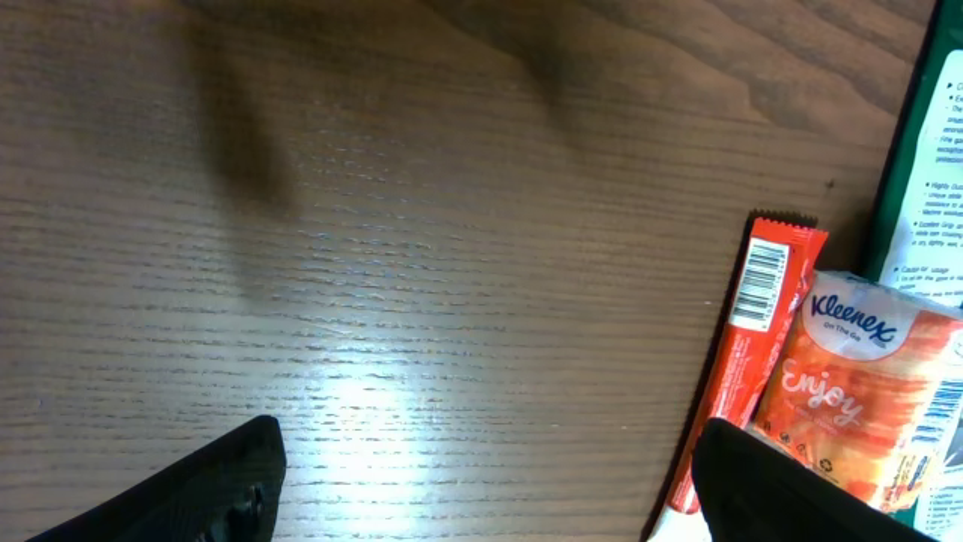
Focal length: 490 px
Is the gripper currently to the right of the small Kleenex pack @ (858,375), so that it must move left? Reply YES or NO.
NO.

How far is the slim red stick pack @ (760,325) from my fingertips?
Approximately 13.6 centimetres.

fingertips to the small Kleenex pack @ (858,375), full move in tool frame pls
13.0 centimetres to the right, then 3.4 centimetres down, then 6.5 centimetres forward.

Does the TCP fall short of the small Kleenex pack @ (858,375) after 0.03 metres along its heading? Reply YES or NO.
YES.

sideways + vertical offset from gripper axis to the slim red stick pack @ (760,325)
10.4 centimetres to the right, then 2.6 centimetres down.

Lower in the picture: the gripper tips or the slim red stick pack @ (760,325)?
The gripper tips.

